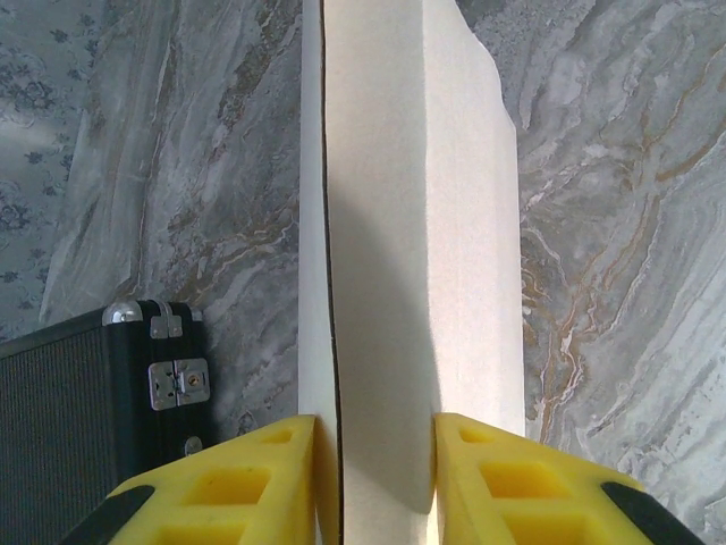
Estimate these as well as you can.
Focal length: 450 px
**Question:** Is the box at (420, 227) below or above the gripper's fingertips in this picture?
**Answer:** Above

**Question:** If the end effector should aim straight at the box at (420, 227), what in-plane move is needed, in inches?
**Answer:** Right by 0.3 inches / up by 1.7 inches

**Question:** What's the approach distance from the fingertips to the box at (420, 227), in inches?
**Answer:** Approx. 0.5 inches

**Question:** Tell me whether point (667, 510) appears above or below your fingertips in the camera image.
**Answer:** Below

